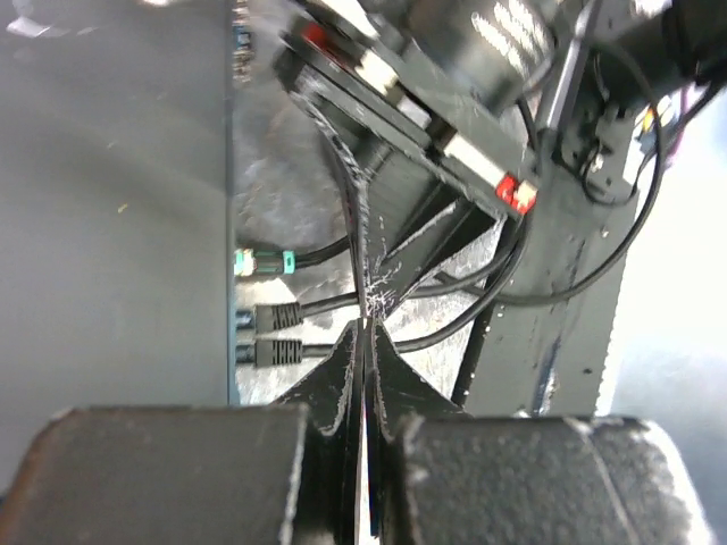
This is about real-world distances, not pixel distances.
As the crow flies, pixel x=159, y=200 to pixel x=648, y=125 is 15.8 inches.
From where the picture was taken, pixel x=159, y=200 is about 7.1 inches away.
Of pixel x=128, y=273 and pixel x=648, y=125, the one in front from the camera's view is pixel x=128, y=273.
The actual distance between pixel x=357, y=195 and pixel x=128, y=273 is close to 3.7 inches.
